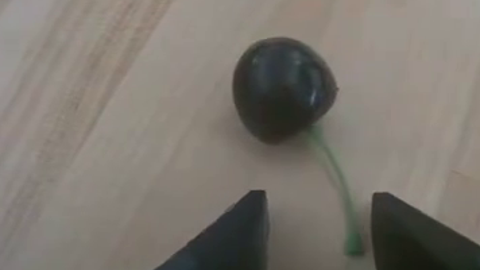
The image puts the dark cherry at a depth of 4 inches.
